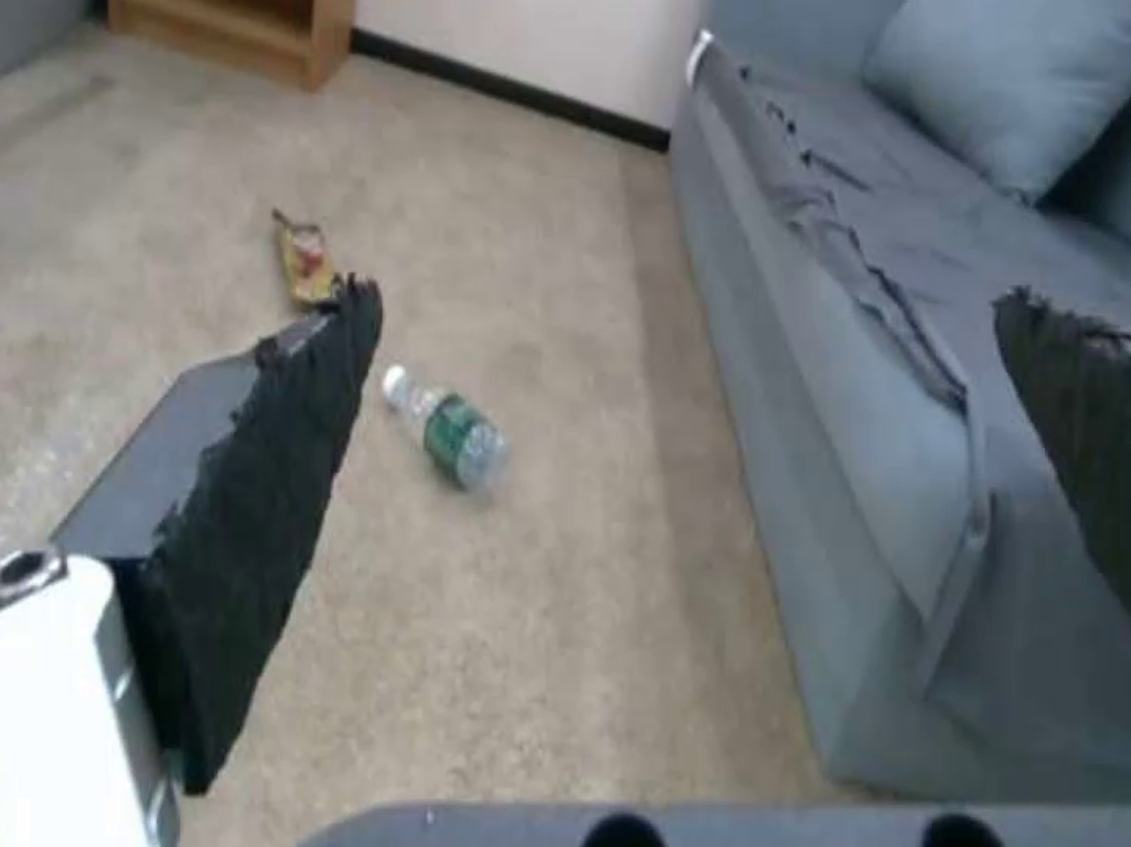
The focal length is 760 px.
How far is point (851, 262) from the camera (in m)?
0.786
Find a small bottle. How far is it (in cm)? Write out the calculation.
Pixel: (451, 429)
Edge pixels: (388, 368), (494, 474)
Span in the image = sqrt((494 - 388)**2 + (474 - 368)**2) = 150 px
True span ~ 16.2 cm
Distance from the camera = focal length * true span / span in the image = 760 * 16.2 / 150 = 82.1 cm
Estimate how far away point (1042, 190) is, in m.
1.237
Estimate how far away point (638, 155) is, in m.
1.944
